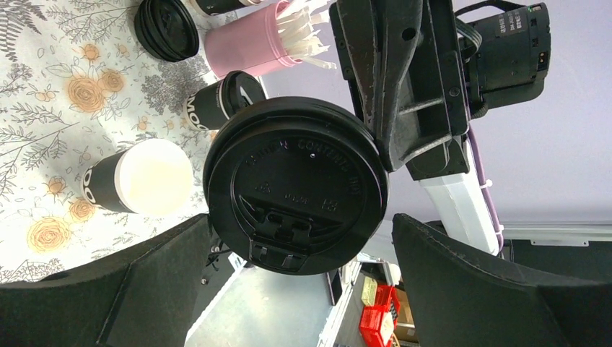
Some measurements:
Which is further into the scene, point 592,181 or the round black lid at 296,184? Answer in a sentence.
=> In terms of distance to the camera, between point 592,181 and the round black lid at 296,184 the larger belongs to point 592,181.
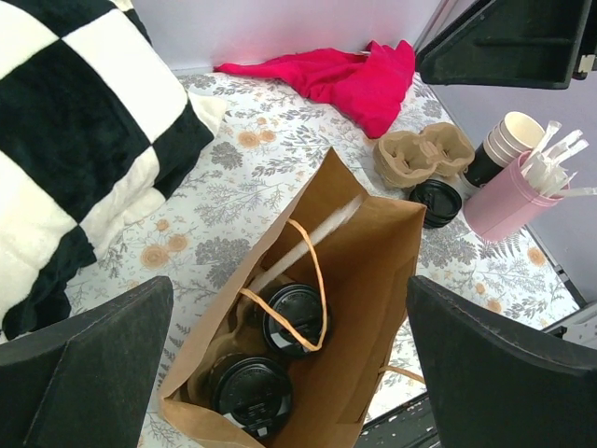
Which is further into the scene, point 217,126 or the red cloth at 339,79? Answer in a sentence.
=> In terms of distance to the camera, between point 217,126 and the red cloth at 339,79 the larger belongs to the red cloth at 339,79.
